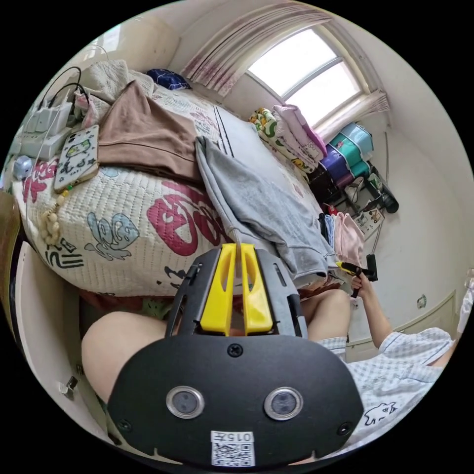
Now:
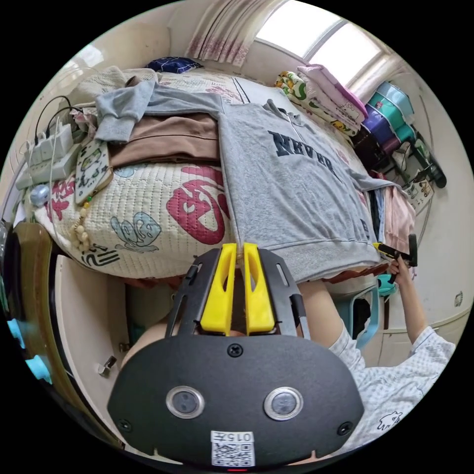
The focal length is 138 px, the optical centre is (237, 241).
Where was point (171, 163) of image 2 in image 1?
[152, 174]
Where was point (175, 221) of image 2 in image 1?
[153, 228]
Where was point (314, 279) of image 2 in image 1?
hidden
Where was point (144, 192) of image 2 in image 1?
[127, 195]
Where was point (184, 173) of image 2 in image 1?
[165, 186]
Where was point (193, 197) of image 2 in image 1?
[172, 209]
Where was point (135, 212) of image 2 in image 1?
[115, 212]
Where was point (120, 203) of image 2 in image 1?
[100, 200]
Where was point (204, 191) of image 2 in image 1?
[181, 206]
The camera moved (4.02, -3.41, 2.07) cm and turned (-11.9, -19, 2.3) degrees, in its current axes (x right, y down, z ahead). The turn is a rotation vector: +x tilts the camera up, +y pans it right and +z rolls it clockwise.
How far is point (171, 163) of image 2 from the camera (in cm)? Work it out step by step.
In image 1: (152, 174)
Lens distortion: too large to triangulate
Depth ≈ 29.0 cm
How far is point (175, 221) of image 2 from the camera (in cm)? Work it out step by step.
In image 1: (153, 228)
Lens distortion: too large to triangulate
Depth ≈ 24.6 cm
